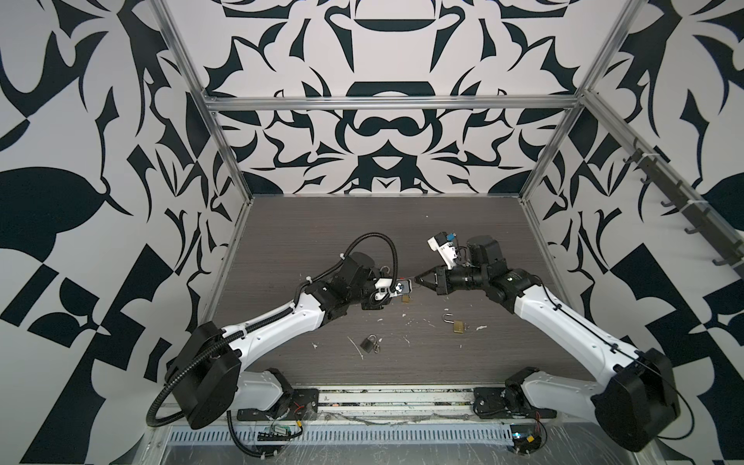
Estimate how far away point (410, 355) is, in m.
0.840
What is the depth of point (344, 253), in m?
0.636
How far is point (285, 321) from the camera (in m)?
0.512
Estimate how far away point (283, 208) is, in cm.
127.6
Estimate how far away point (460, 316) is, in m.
0.914
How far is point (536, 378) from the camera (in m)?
0.639
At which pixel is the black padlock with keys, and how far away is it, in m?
(370, 344), 0.850 m
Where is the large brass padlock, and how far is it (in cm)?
(458, 326), 88.2 cm
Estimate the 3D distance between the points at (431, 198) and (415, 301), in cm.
51.9
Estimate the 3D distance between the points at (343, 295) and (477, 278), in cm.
30.3
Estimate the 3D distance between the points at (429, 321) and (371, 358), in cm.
20.9
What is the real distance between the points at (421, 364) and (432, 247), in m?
0.351
